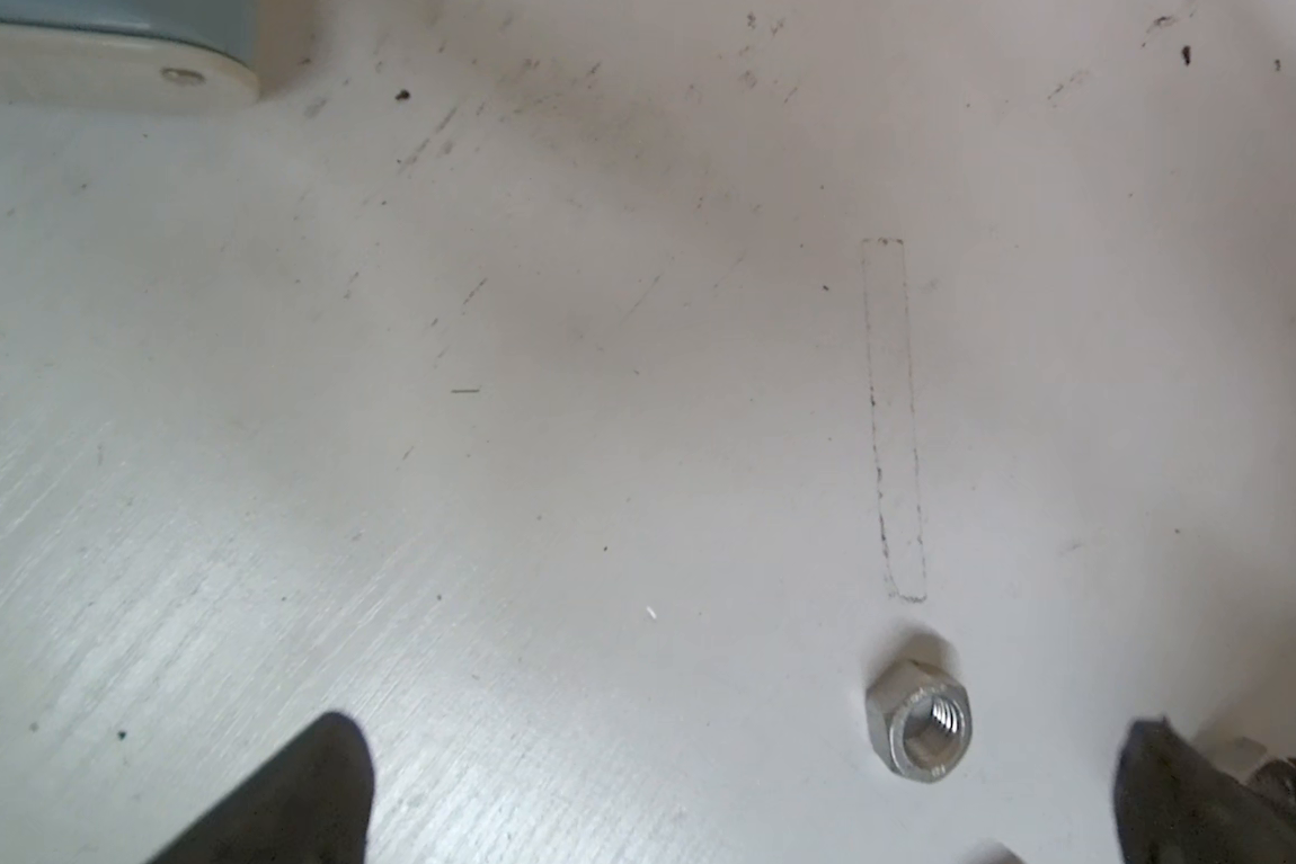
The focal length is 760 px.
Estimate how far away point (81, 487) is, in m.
0.143
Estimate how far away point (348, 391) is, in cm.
15.8
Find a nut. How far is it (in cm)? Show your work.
Position in the image: (916, 701)
Opposite edges: (877, 679), (958, 759)
Apparent size = sqrt((958 - 877)**2 + (759 - 679)**2) = 114 px
True size ~ 2.8 cm
Distance = focal length * true size / apparent size = 760 * 2.8 / 114 = 18.7 cm
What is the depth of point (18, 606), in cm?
14.1
